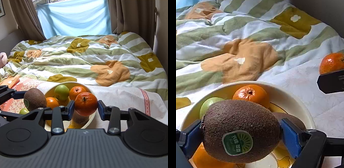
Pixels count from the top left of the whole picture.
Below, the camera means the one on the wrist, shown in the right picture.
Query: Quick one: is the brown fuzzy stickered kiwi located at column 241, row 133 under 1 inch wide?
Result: No.
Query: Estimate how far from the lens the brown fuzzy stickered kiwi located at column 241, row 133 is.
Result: 11.9 centimetres.
